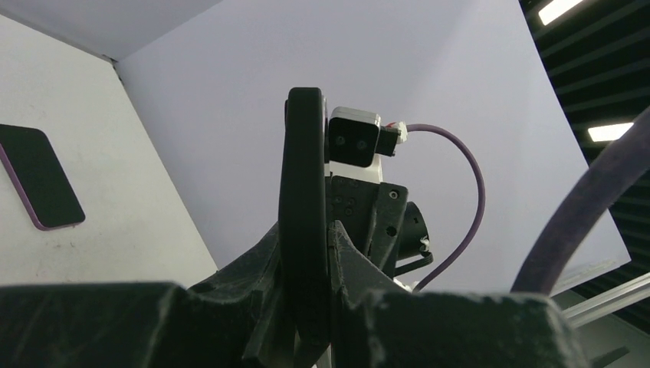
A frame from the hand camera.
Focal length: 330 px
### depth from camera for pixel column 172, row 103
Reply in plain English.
The scene depth at pixel column 172, row 103 is 80.6 cm.

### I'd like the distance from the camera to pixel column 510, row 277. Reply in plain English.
Pixel column 510, row 277 is at a depth of 81.7 cm.

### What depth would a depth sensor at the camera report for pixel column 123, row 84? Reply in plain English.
The distance between the lens and pixel column 123, row 84 is 81.2 cm.

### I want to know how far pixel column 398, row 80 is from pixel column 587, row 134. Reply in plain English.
From pixel column 398, row 80 to pixel column 587, row 134 it is 235.7 cm.

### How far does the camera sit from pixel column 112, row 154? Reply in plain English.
The distance between the camera and pixel column 112, row 154 comes out to 60.5 cm.

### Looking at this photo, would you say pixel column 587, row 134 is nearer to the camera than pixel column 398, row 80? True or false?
false

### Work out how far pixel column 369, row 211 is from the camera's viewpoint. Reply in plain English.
In this image, the depth of pixel column 369, row 211 is roughly 25.5 cm.

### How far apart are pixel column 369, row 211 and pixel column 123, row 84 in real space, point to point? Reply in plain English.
Taking depth into account, pixel column 369, row 211 and pixel column 123, row 84 are 81.5 cm apart.

